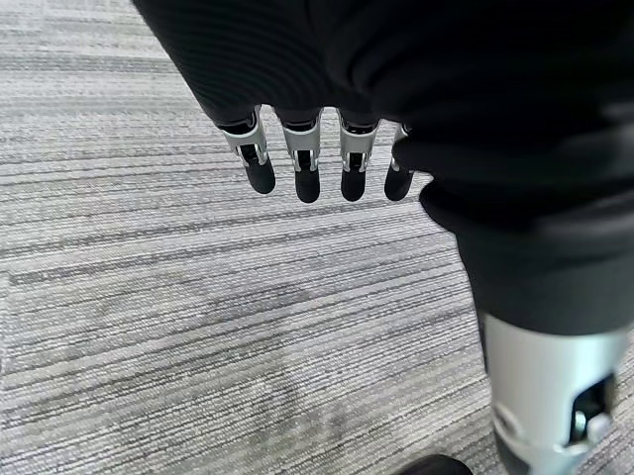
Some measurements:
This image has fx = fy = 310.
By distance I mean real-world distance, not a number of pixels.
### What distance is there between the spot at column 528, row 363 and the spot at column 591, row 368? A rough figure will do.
12 mm

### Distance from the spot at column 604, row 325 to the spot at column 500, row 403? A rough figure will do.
33 mm

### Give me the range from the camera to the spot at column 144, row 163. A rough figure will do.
378 mm

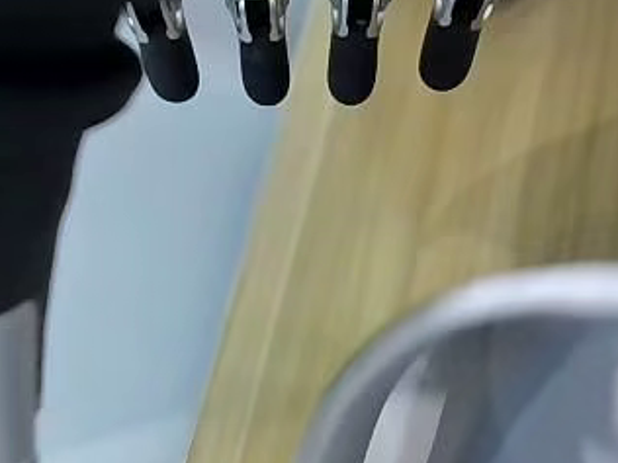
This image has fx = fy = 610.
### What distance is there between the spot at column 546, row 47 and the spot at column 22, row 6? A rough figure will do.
264 mm

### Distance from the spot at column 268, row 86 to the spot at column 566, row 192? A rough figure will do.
128 mm

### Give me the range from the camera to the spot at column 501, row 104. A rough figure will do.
295 mm

